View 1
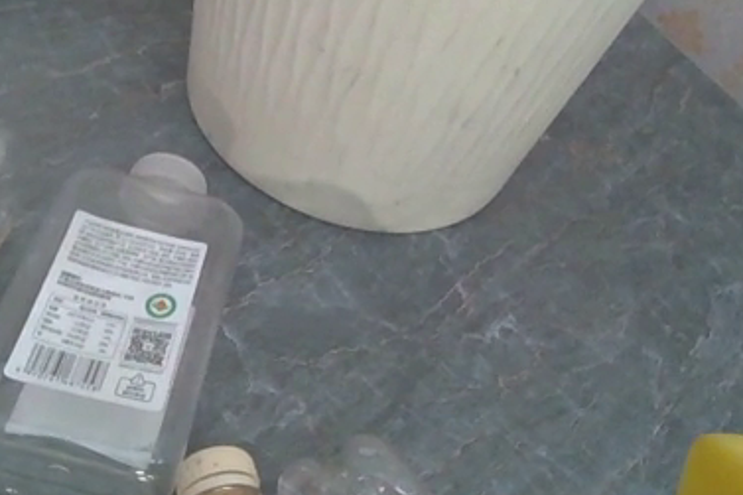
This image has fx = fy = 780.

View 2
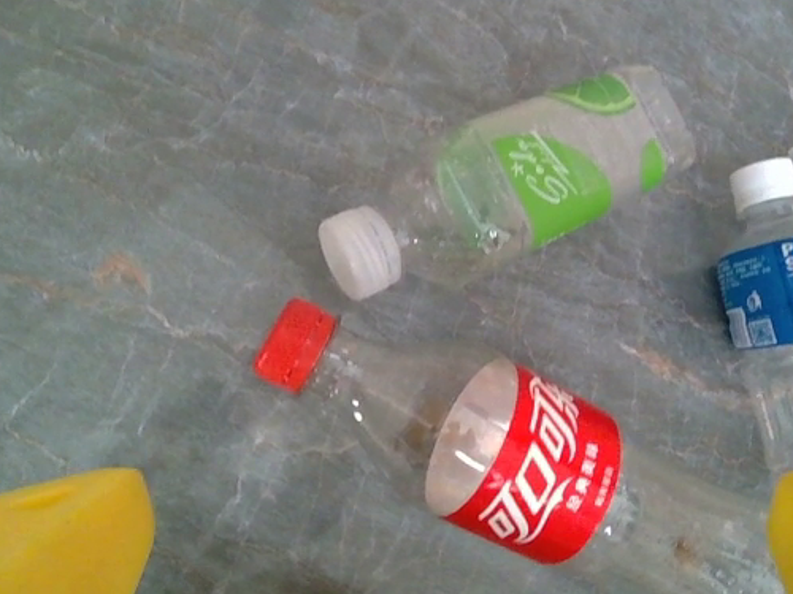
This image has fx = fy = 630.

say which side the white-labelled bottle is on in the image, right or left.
Right.
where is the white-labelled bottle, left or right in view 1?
Left.
